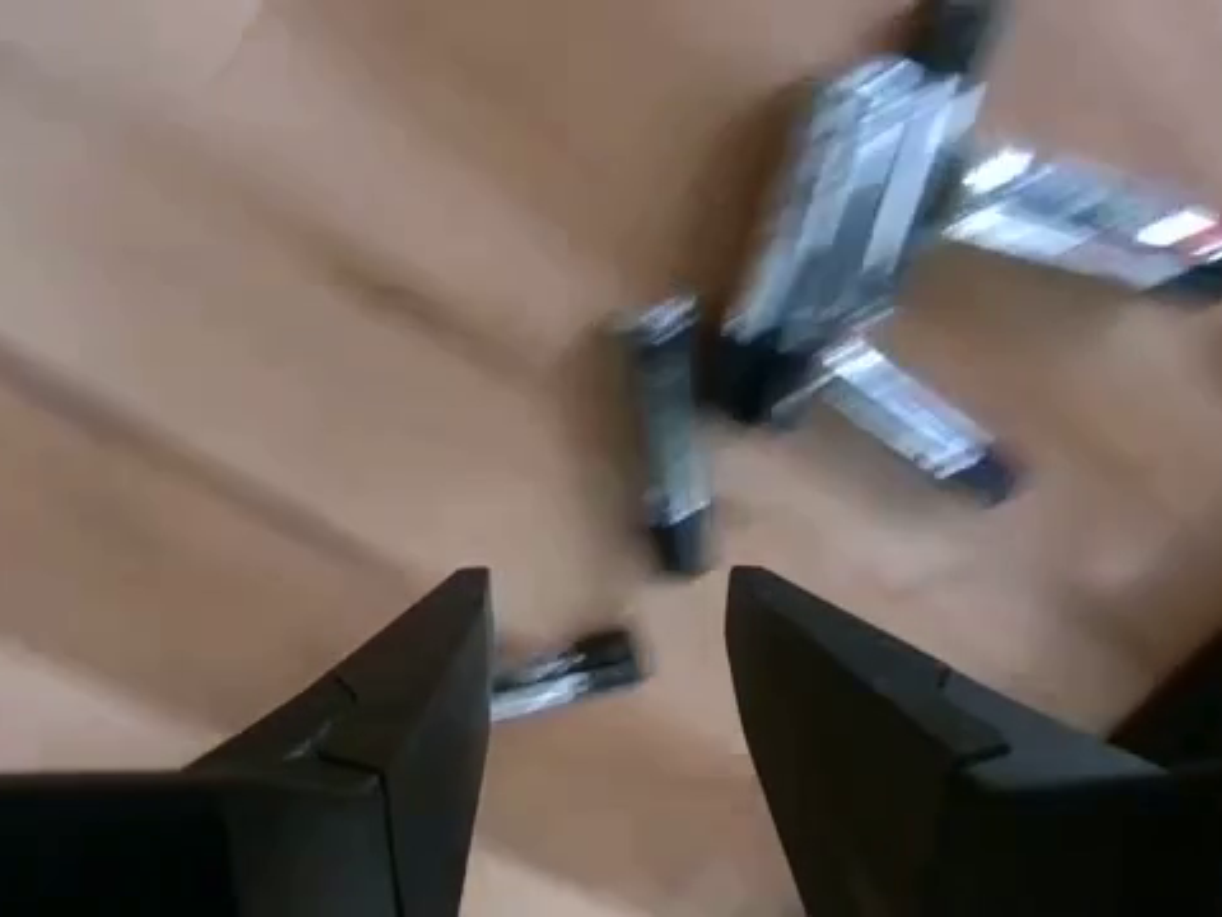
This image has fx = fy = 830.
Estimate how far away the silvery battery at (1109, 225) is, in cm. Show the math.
True size ≈ 1.5 cm
Endpoints: (1097, 276), (1122, 178)
Apparent size = sqrt((1122 - 1097)^2 + (276 - 178)^2) = 101 px
Distance = focal length * true size / apparent size = 830 * 1.5 / 101 = 12.3 cm
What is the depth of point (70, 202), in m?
0.101
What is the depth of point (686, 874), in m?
0.169
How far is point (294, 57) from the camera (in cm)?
9.9
